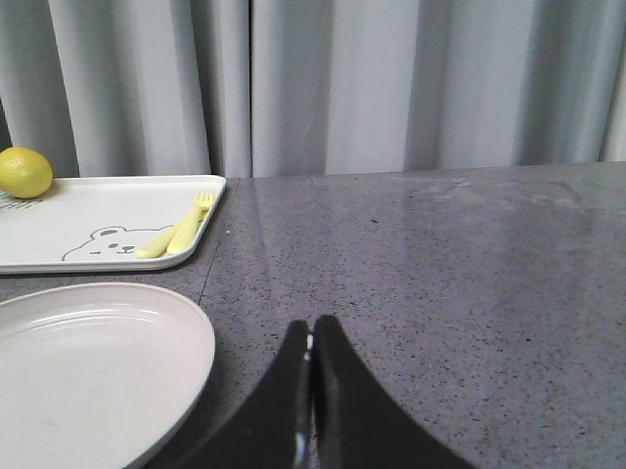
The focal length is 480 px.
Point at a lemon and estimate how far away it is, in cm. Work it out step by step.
Pixel: (24, 172)
Opposite edges: (26, 148), (26, 198)
Size in pixels = 198 - 148 = 50 px
True size ~ 6.5 cm
Distance = focal length * true size / size in pixels = 480 * 6.5 / 50 = 62.4 cm
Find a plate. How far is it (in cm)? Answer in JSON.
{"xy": [87, 367], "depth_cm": 32.0}
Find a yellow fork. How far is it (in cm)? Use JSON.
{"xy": [188, 231], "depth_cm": 49.7}
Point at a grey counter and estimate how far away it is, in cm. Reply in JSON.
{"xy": [439, 283], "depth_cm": 41.2}
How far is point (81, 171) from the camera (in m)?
0.716
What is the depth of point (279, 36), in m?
0.636
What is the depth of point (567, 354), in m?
0.321
